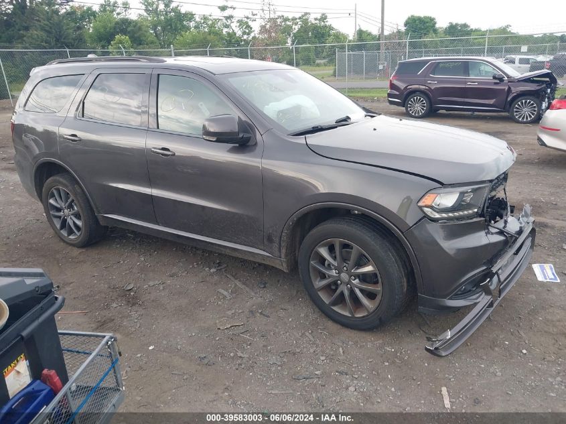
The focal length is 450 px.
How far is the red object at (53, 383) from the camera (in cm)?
185.0
